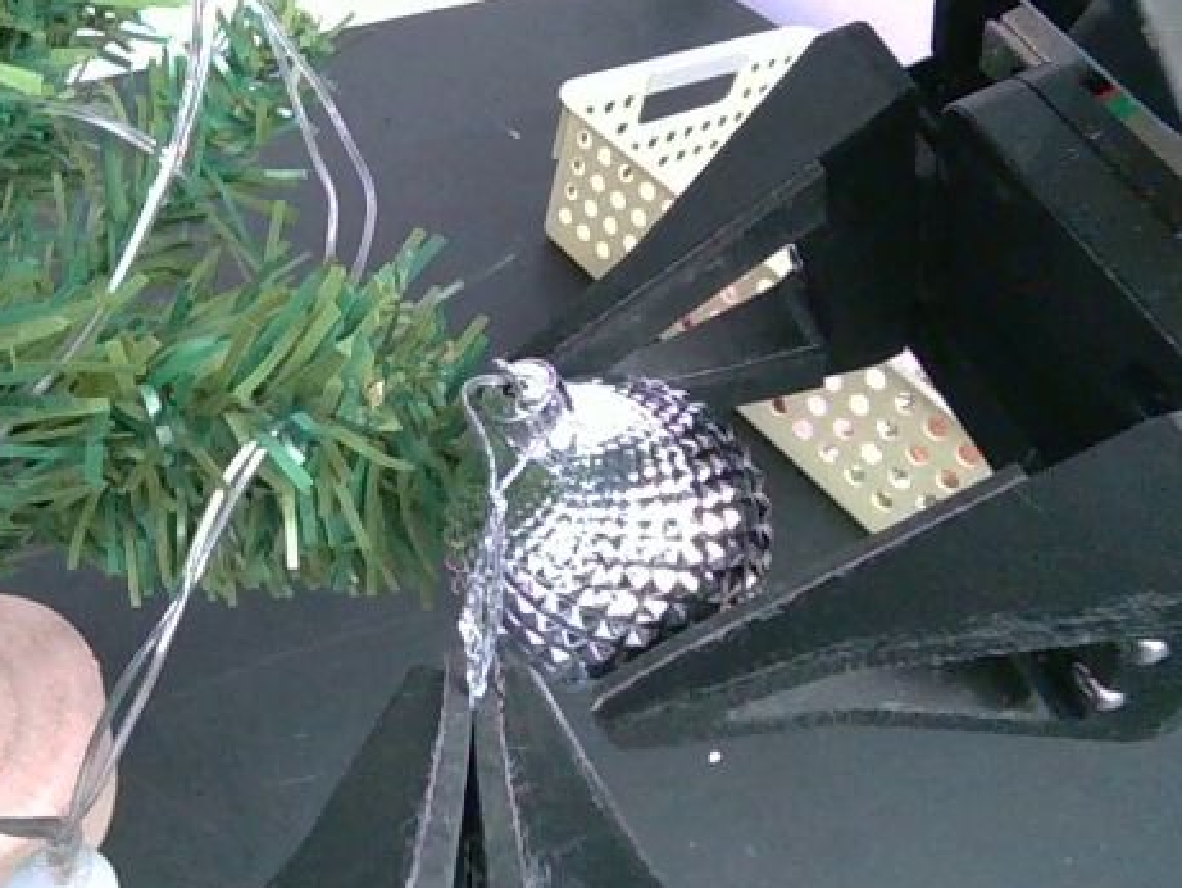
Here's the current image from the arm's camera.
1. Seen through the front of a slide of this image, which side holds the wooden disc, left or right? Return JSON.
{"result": "left"}
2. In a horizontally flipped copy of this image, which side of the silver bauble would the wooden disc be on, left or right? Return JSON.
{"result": "right"}
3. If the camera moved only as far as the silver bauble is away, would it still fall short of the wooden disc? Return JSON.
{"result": "yes"}
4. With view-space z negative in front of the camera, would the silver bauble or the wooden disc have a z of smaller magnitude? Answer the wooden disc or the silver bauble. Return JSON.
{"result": "the silver bauble"}
